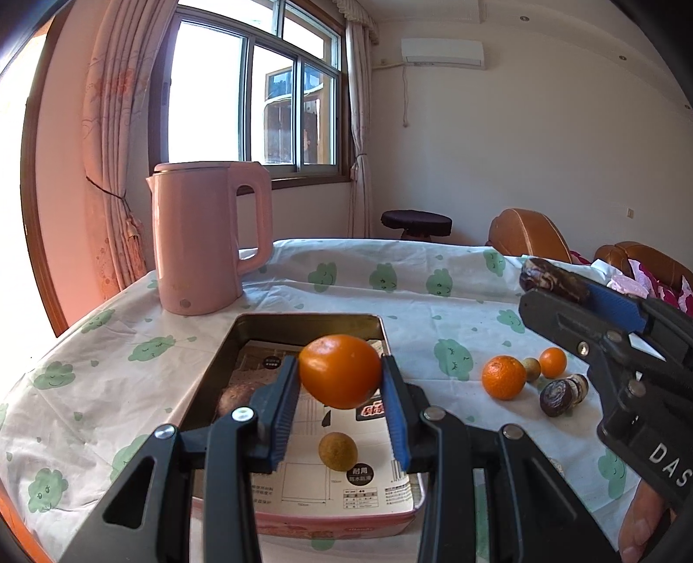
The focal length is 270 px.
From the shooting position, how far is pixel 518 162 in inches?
76.29

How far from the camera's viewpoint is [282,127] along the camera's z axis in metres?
1.598

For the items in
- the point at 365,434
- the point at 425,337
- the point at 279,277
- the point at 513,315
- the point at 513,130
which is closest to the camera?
the point at 365,434

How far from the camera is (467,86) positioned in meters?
1.840

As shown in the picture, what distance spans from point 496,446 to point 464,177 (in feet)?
8.584

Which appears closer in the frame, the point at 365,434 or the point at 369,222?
the point at 365,434

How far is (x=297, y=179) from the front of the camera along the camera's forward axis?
1.658m

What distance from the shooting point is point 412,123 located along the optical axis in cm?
220.7

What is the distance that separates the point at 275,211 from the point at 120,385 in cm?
146.9

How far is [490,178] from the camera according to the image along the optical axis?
2114mm

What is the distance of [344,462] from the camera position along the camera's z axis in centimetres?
15.0

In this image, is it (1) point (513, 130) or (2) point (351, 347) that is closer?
(2) point (351, 347)

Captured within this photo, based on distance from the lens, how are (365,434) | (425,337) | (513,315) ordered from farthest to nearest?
(513,315) → (425,337) → (365,434)

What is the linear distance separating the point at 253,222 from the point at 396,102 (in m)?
1.921

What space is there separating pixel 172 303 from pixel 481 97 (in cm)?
277.7

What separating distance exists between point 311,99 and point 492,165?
5.572 feet

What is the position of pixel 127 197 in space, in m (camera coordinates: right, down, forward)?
(-0.784, -0.318, 0.692)

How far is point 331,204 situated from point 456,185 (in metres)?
1.202

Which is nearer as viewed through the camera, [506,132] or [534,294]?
[534,294]

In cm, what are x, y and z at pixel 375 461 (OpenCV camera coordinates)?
(2.2, 13.0, 16.1)

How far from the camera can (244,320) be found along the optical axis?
268mm

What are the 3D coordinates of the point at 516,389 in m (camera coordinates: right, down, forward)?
(0.161, 0.099, 0.200)

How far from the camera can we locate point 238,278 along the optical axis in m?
0.397
